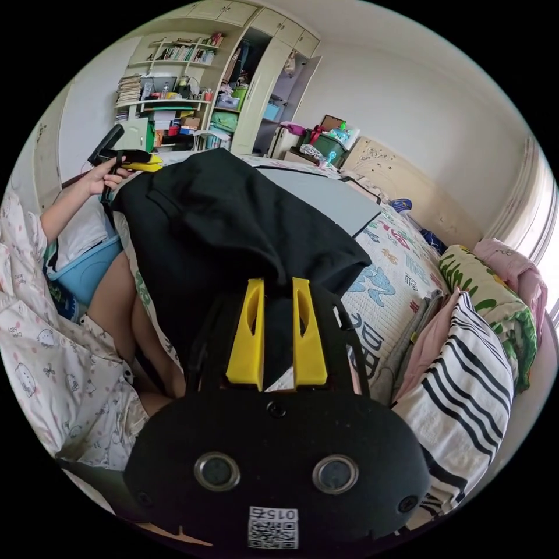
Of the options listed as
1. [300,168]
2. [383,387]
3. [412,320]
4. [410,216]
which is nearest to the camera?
[383,387]

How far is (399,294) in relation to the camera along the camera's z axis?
726 mm

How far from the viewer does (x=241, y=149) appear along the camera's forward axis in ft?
13.682

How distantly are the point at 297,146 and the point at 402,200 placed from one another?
3382 millimetres

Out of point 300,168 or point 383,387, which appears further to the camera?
point 300,168

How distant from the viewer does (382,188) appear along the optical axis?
11.254ft

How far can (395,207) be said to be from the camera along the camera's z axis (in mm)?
3234

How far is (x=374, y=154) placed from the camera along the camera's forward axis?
314.6 cm

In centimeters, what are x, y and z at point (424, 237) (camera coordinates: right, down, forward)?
(320.5, -104.9, 271.6)

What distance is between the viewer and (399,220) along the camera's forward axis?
2354mm

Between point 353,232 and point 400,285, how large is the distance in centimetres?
42.6

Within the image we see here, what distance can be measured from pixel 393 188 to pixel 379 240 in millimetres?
3765

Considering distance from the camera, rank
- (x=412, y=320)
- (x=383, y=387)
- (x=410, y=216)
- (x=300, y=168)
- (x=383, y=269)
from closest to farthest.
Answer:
(x=383, y=387) → (x=412, y=320) → (x=383, y=269) → (x=300, y=168) → (x=410, y=216)

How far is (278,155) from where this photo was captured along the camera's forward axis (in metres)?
4.044

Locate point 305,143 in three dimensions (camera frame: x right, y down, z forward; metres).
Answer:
(0.733, -4.007, 3.635)

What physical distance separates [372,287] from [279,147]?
516.7cm

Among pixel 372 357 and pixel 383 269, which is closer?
pixel 372 357

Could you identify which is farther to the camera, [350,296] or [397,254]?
[397,254]

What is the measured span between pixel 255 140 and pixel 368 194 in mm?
4208

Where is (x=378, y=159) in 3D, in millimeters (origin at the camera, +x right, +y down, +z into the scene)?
(2617, -3343, 3160)

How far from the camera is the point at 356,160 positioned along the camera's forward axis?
3.491 m

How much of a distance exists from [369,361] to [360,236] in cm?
82.9

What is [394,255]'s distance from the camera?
104.0 cm
